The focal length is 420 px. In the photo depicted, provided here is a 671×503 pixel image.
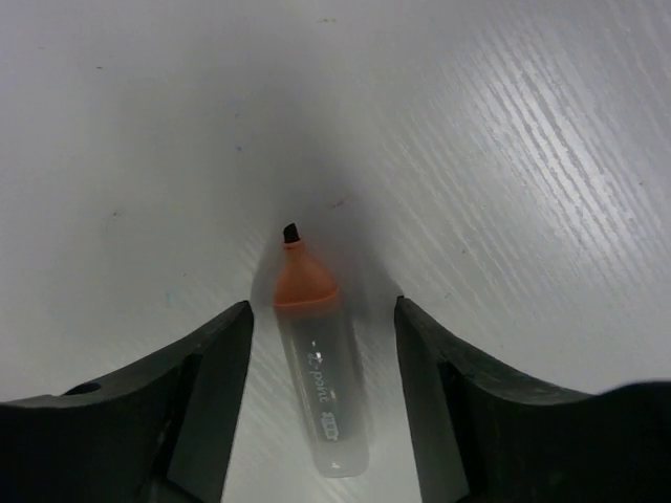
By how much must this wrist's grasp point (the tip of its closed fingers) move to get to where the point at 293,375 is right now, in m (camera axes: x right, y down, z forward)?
(-0.012, 0.027, 0.010)

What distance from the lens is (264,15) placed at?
0.120 meters

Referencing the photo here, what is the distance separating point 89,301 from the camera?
0.162m

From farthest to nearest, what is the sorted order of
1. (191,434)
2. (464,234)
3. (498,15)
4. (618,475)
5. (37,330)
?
1. (37,330)
2. (464,234)
3. (498,15)
4. (191,434)
5. (618,475)

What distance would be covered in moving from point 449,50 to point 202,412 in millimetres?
116

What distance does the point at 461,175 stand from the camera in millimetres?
129

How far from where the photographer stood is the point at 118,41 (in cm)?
12.8

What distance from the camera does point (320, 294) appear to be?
0.138m

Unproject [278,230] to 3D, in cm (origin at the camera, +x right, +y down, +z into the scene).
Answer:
(-2.0, -0.8, 14.2)

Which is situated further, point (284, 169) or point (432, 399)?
point (284, 169)

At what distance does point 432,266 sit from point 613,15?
3.38 inches

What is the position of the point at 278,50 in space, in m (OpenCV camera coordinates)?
(-0.018, -0.061, 0.123)

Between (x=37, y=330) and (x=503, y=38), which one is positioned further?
(x=37, y=330)

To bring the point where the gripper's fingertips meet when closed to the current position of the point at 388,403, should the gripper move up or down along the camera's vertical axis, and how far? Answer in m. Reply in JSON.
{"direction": "down", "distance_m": 0.039}

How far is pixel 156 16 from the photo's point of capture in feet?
0.407

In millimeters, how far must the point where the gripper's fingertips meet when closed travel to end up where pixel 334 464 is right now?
72

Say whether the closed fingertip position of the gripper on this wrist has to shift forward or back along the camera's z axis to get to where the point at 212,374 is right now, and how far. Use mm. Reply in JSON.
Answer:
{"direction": "back", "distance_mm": 49}

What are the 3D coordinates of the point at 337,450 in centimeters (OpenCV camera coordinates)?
(0.0, 7.8, 16.5)

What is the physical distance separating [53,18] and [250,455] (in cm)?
17.7

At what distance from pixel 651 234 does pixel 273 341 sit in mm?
132

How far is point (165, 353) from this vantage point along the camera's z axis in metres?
0.095

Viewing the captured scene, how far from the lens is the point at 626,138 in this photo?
0.120 metres

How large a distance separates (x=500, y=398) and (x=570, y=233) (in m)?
0.091

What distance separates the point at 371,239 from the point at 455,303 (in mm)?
37

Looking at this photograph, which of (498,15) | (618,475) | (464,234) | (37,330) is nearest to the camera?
(618,475)

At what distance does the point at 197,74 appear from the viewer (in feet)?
0.421

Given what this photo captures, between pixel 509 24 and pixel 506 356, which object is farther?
pixel 506 356
